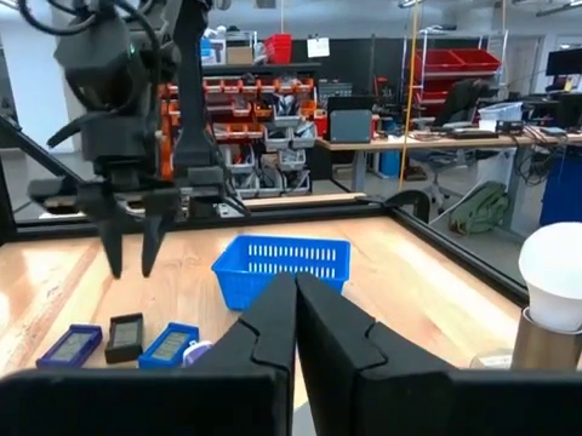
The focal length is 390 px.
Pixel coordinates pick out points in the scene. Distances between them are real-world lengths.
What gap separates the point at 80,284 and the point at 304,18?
4256 millimetres

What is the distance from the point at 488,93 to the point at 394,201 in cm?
314.3

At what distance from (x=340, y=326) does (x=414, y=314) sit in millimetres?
408

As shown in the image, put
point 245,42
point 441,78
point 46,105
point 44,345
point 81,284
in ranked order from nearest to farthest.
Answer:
1. point 44,345
2. point 81,284
3. point 245,42
4. point 441,78
5. point 46,105

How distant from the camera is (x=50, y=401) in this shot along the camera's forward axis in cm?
3.3

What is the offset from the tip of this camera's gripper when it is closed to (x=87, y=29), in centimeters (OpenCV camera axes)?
(-16.0, -16.8, 18.4)

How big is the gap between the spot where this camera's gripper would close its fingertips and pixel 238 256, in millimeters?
409

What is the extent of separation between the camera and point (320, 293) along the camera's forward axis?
89 mm

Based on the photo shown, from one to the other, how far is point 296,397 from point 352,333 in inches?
11.21

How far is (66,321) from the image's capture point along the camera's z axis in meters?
0.423

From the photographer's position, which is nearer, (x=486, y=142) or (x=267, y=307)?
(x=267, y=307)

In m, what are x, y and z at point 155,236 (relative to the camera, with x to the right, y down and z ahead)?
(-0.121, 0.017, 0.340)

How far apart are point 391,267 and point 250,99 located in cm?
183.9

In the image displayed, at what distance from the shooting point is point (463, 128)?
2.680m

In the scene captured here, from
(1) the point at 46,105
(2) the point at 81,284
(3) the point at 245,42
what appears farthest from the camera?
(1) the point at 46,105

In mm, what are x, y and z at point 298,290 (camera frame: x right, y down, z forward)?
(2, 17, 92)

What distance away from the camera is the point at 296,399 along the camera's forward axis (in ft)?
1.057

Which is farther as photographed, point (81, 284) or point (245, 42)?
point (245, 42)

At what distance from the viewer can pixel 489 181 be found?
282.1cm

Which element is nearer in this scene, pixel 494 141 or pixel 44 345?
pixel 44 345

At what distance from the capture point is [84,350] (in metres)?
0.360

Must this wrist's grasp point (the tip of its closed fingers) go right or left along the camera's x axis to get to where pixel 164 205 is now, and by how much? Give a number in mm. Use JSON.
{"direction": "left", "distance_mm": 115}

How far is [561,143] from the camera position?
7.779 feet

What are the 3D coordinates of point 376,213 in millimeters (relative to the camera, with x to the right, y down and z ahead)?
(163, -8, 781)

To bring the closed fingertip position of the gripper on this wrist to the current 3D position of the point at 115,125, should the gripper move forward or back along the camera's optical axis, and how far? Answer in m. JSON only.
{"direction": "forward", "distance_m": 0.198}

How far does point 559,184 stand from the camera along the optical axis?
2.756 m

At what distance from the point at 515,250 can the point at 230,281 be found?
2556 millimetres
